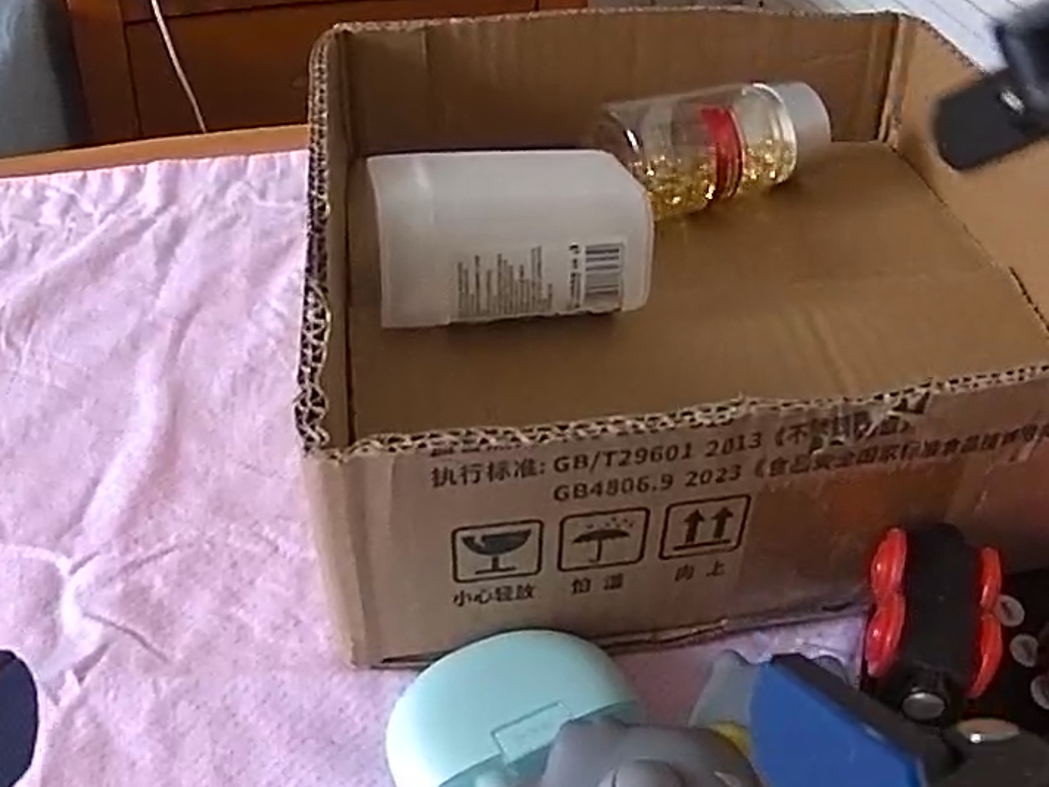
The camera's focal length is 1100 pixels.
> What's the camera's distance to the brown cardboard box, in cm?
I'd estimate 32.9 cm.
> how long is the white bottle at (476, 233) actually, not in the image
(Unit: cm)
Somewhere around 8.2 cm.
